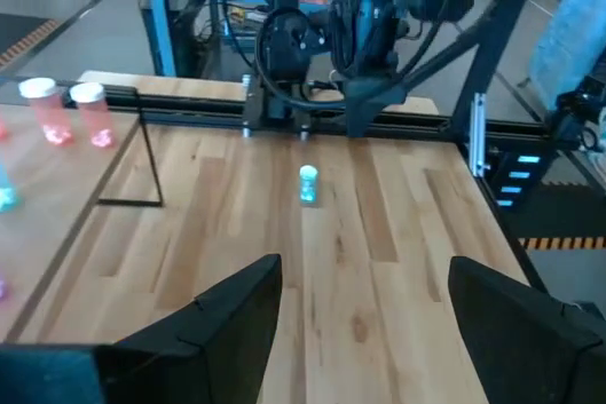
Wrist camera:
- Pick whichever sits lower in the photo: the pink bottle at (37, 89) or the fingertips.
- the fingertips
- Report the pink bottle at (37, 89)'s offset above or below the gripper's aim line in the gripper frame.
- up by 4.3 centimetres
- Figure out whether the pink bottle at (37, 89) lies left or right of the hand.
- left
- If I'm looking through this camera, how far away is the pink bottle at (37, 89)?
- 34.0 centimetres
